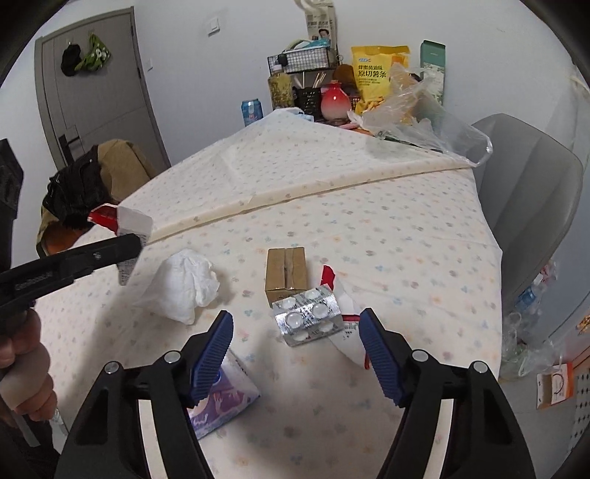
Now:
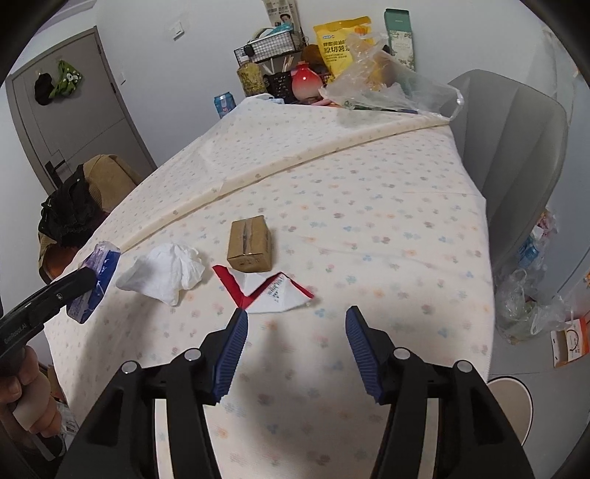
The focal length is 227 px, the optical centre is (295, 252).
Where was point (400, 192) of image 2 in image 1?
[428, 236]
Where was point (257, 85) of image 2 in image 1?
[285, 96]
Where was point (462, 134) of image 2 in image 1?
[480, 176]
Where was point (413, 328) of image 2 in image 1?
hidden
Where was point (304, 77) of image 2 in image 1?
[335, 97]
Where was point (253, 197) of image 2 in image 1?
[282, 218]
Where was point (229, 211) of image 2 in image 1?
[255, 229]
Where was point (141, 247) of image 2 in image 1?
[153, 248]
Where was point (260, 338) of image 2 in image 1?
[289, 371]
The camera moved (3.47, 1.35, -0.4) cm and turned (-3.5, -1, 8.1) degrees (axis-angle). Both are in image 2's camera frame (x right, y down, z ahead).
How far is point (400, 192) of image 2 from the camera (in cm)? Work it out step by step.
In image 1: (428, 236)
Lens distortion: too large to triangulate
Depth ≈ 22.5 cm
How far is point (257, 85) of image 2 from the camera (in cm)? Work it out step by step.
In image 1: (285, 96)
Lens distortion: too large to triangulate
Depth ≈ 64.6 cm
